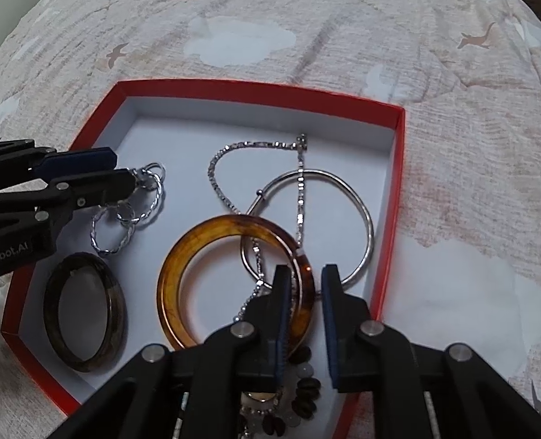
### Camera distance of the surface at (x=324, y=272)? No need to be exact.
Somewhere near 4 inches.

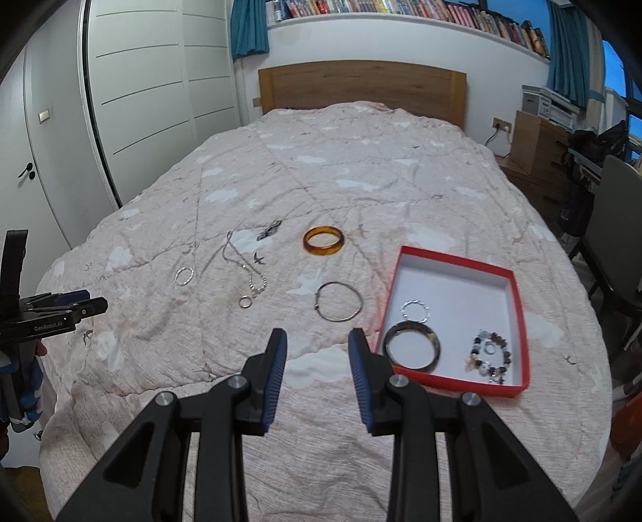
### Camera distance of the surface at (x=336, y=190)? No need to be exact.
Somewhere near 24 inches.

